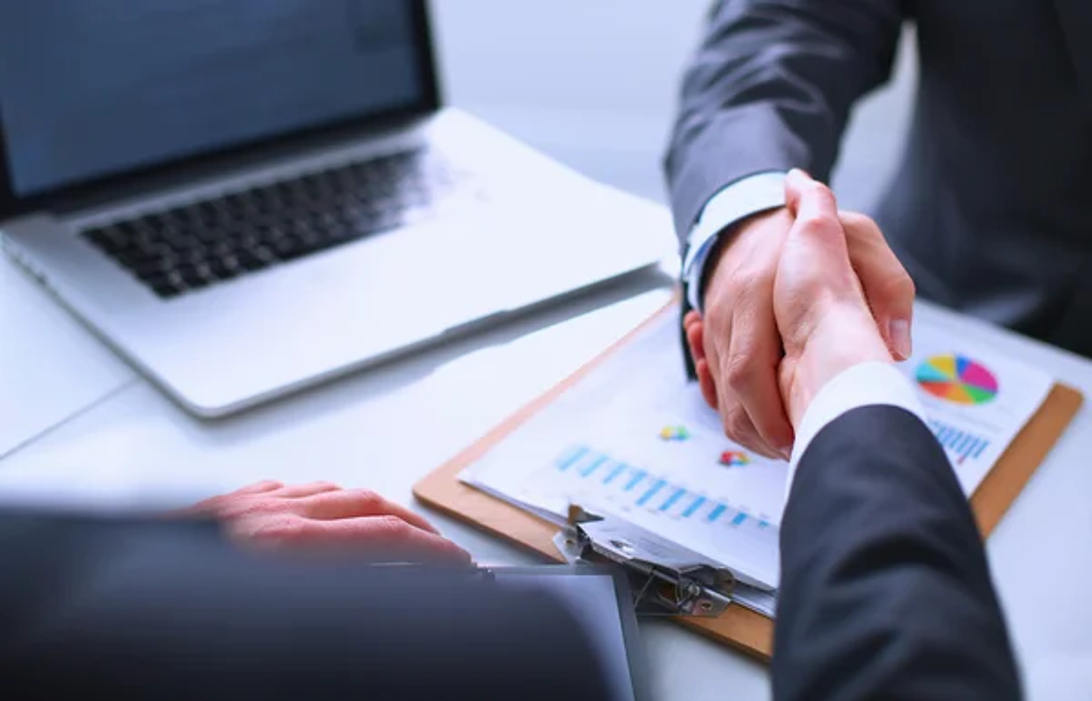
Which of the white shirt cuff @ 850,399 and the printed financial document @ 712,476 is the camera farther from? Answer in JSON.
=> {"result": "printed financial document"}
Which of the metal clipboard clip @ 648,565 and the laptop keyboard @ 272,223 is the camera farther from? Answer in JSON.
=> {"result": "laptop keyboard"}
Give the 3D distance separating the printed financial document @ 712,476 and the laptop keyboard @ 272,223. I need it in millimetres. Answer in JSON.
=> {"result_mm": 383}
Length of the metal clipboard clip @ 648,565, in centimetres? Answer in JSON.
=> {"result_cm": 9.7}
